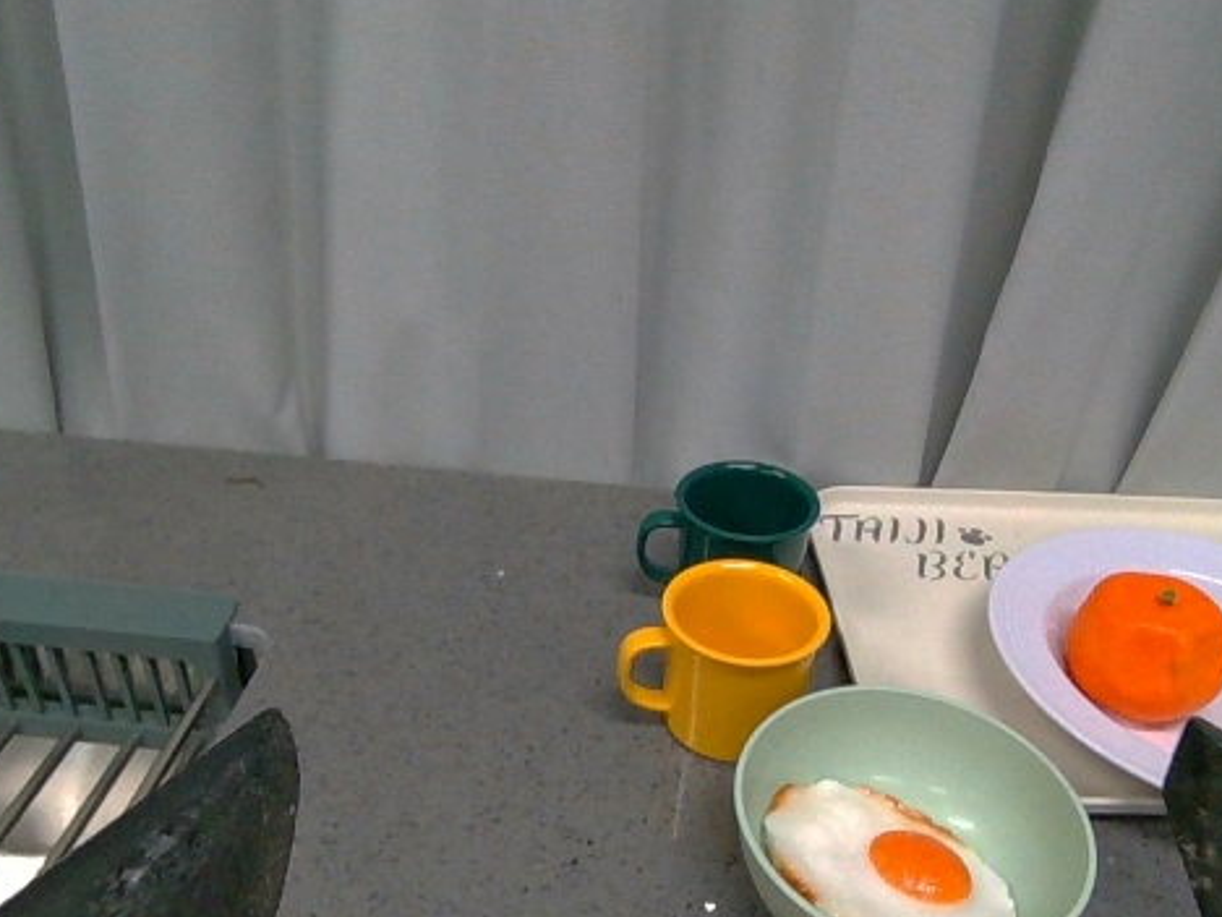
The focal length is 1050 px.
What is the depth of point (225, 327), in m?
0.66
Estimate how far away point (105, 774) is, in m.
0.52
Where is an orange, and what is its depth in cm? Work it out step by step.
Position in the image: (1155, 646)
Edges: (1108, 712), (1192, 586)
Size in the image = sqrt((1192 - 1108)^2 + (712 - 586)^2) = 151 px
True size ≈ 7.5 cm
Distance from the camera = focal length * true size / size in the image = 1050 * 7.5 / 151 = 52.2 cm
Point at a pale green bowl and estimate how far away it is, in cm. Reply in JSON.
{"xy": [928, 751], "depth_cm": 44.6}
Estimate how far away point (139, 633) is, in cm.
53.6
